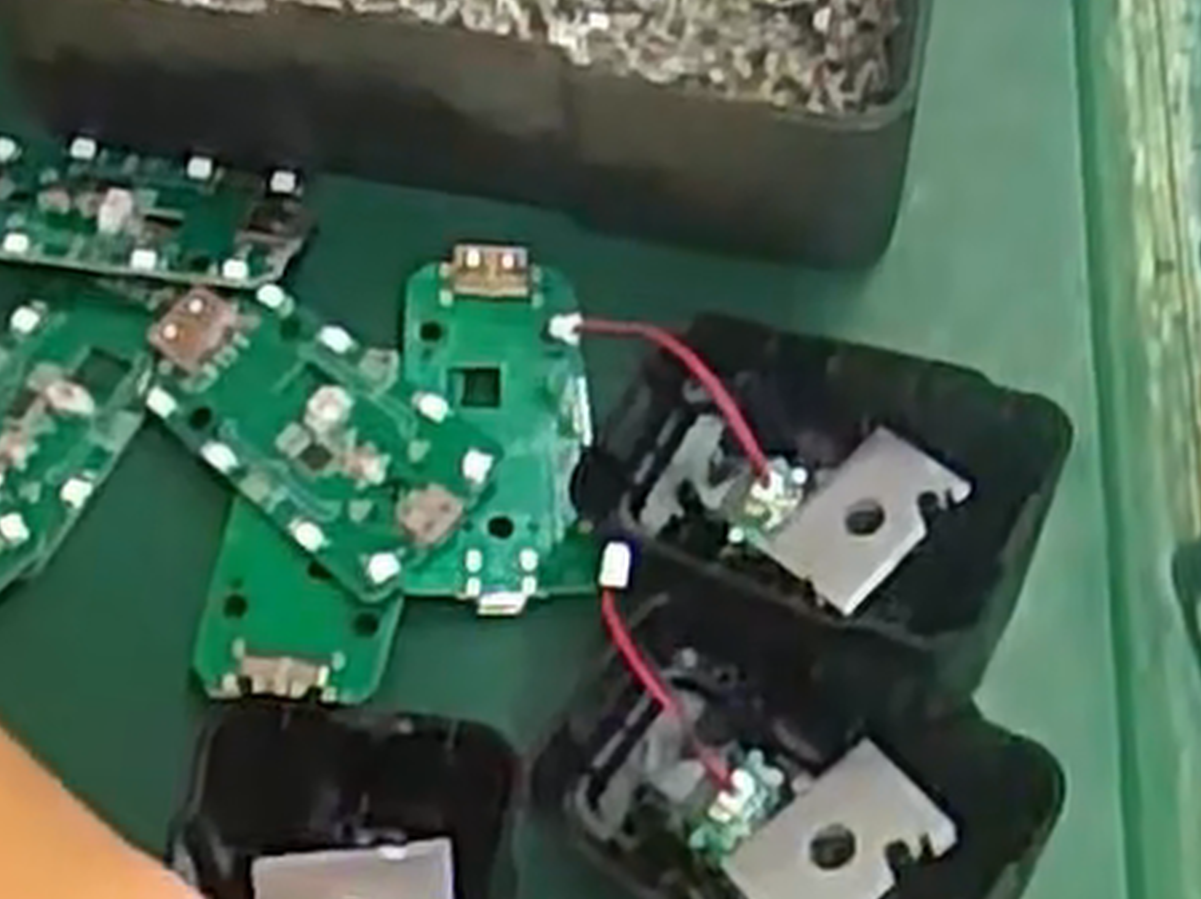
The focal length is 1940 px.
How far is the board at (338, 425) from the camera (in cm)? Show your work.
Edge pixels: (169, 298), (450, 543)
Actual size: about 6.0 cm
Size in the image = sqrt((450 - 169)^2 + (543 - 298)^2) = 373 px
Depth = focal length * actual size / size in the image = 1940 * 6.0 / 373 = 31.2 cm
